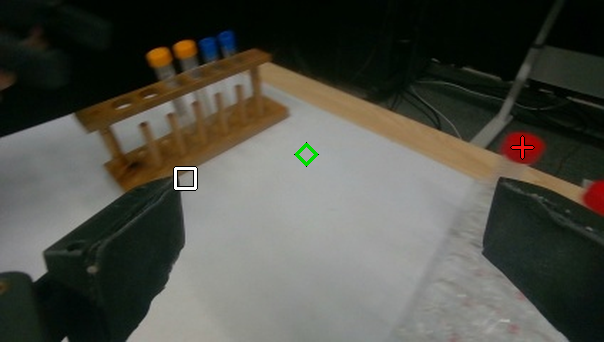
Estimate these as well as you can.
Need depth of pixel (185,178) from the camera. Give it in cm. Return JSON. {"result_cm": 36.4}
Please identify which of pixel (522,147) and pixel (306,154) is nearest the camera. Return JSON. {"result": "pixel (522,147)"}
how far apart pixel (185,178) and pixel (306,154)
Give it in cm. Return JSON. {"result_cm": 14.9}
